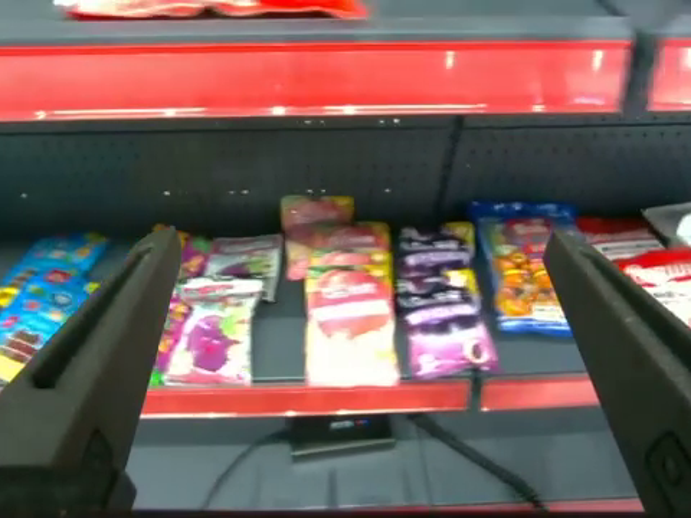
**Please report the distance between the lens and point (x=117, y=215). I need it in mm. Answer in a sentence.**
Along the camera's viewing axis, point (x=117, y=215) is 743 mm out.

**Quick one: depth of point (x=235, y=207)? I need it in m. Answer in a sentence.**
Looking through the camera, point (x=235, y=207) is about 0.749 m away.

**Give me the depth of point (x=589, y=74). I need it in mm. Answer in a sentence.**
Point (x=589, y=74) appears at a camera distance of 290 mm.

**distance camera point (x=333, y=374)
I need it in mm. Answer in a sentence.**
In camera coordinates, point (x=333, y=374) has a depth of 588 mm.

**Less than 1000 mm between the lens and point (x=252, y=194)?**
Yep

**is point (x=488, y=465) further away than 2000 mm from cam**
Nope

